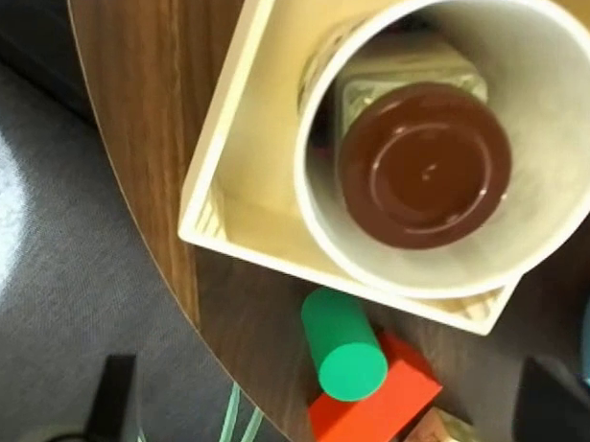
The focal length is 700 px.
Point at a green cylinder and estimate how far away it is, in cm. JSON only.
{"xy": [348, 360], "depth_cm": 29.0}
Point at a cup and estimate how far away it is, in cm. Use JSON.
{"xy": [528, 43], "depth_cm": 20.3}
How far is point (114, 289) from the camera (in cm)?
103.7
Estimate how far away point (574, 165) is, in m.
0.21
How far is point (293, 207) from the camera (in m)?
0.32
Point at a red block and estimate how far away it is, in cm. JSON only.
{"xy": [362, 425], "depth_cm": 33.8}
